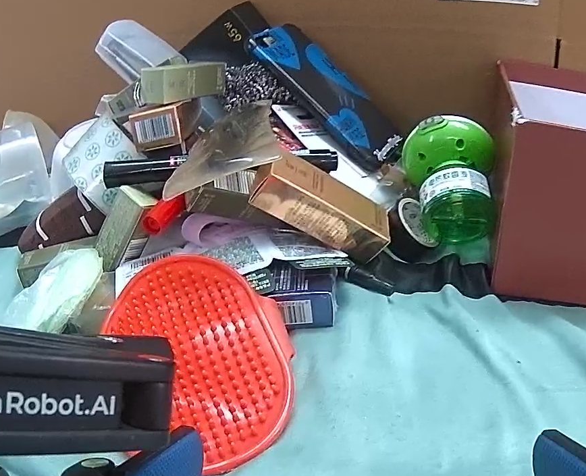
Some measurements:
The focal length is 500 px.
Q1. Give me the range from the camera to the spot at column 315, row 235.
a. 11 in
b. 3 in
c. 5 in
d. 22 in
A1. a. 11 in

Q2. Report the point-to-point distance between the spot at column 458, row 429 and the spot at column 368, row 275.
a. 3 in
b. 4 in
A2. b. 4 in

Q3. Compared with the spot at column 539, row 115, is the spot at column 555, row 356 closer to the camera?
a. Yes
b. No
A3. a. Yes

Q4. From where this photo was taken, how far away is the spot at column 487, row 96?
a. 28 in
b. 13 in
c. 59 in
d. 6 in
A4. b. 13 in

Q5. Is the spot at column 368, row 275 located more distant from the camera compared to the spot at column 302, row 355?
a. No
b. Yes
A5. b. Yes

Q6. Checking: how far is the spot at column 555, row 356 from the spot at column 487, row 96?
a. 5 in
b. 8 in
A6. b. 8 in

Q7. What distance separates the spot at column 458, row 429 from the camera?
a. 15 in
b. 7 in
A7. b. 7 in

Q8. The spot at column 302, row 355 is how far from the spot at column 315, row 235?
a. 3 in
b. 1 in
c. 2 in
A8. a. 3 in

